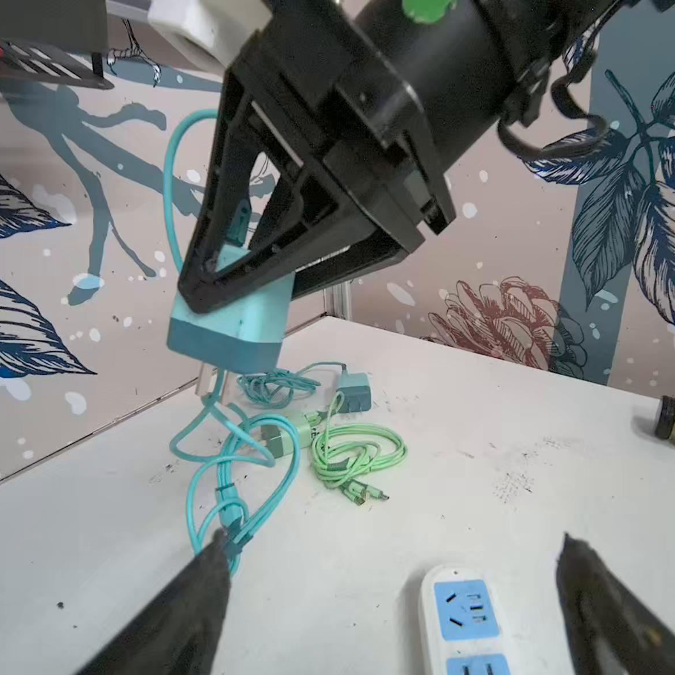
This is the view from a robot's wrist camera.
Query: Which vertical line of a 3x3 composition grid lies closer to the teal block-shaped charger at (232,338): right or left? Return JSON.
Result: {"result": "left"}
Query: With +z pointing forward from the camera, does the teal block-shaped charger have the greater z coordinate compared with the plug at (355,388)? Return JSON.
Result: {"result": "no"}
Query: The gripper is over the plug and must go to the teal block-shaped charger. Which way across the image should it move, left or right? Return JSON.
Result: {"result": "left"}
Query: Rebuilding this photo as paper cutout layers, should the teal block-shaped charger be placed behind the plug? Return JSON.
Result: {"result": "no"}
